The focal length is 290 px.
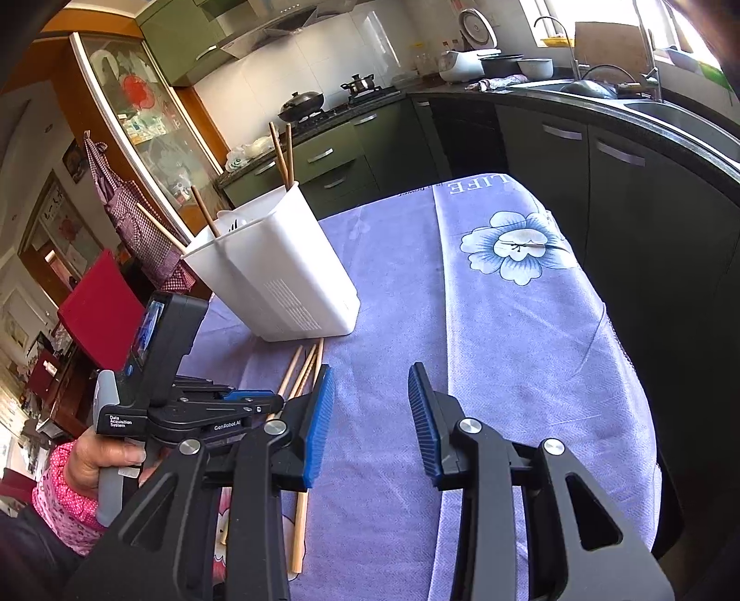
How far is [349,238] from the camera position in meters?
0.451

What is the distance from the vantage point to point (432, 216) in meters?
0.402

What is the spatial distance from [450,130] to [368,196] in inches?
29.30

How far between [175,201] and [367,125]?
113.7 cm

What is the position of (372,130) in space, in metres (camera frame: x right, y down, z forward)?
(0.025, -1.023, 1.449)

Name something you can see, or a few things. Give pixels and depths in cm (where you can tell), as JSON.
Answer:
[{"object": "red chair", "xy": [97, 305]}, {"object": "loose chopsticks", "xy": [303, 370], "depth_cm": 29.3}, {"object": "holder", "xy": [273, 278], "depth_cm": 24.9}, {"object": "purple floral cloth", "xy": [509, 324], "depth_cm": 23.6}]

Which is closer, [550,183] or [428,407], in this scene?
[428,407]

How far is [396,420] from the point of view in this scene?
21.9 cm

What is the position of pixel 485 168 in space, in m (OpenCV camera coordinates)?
(0.490, -0.572, 1.020)

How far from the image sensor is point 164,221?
3.378 ft

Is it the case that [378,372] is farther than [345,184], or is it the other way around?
[345,184]

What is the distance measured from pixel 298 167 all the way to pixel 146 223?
2.864ft

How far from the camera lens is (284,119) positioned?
59.52 inches

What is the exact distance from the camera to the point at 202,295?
4.506 ft

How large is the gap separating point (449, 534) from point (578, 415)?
125mm

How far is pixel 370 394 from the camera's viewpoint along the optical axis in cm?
24.6

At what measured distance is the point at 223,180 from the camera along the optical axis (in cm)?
148.8
